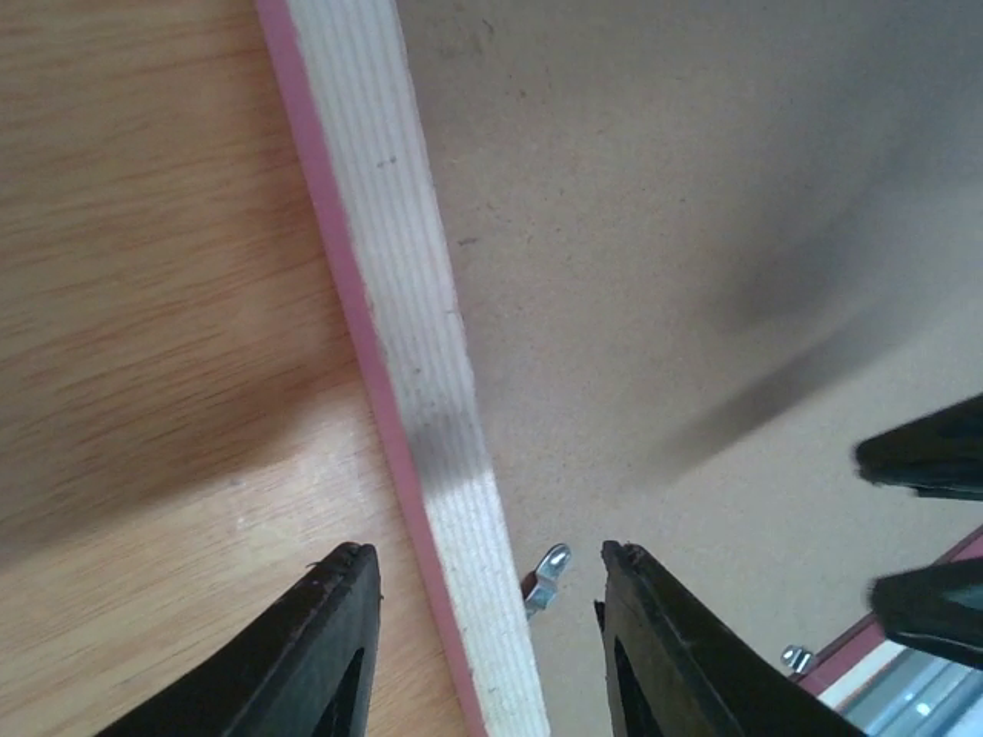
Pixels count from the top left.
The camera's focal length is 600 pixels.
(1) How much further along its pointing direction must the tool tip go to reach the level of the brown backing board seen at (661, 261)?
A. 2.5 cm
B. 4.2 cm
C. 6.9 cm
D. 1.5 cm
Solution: C
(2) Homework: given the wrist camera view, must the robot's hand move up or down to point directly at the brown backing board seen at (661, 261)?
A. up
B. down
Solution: A
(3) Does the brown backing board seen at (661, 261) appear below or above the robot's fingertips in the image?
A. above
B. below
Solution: A
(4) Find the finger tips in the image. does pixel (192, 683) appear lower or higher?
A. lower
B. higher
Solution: A
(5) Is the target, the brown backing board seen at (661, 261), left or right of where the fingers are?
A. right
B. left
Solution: A
